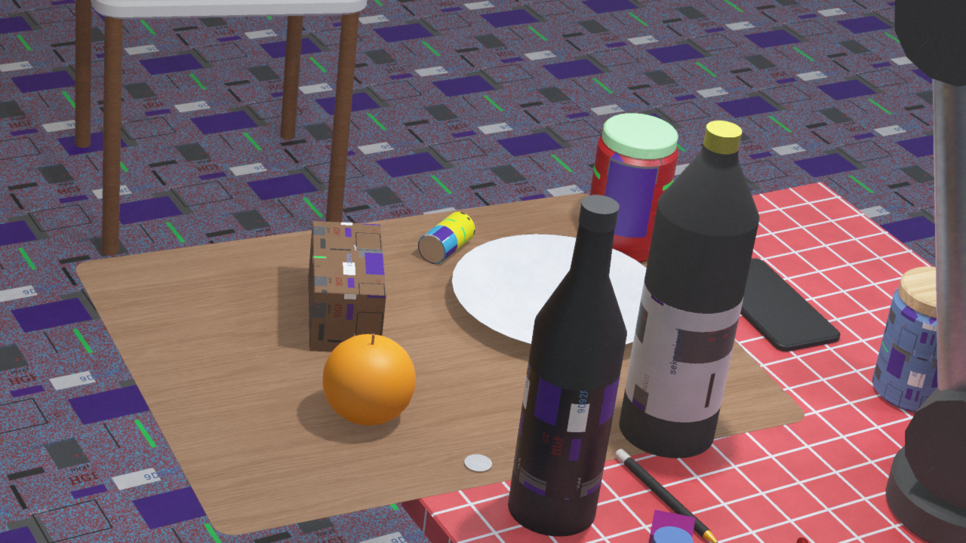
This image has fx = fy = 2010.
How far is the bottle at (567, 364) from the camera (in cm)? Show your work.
True size ≈ 7.4 cm
Opposite edges: (529, 358), (619, 373)
Size in the image = √((619 - 529)² + (373 - 358)²) = 91 px
Depth = focal length · true size / size in the image = 2010 · 7.4 / 91 = 163.5 cm
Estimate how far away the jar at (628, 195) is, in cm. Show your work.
True size ≈ 14.3 cm
Opposite edges: (619, 251), (643, 115)
Size in the image = √((643 - 619)² + (251 - 115)²) = 138 px
Depth = focal length · true size / size in the image = 2010 · 14.3 / 138 = 208.3 cm
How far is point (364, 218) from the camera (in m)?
3.540
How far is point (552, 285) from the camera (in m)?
2.031
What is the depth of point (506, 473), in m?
1.759
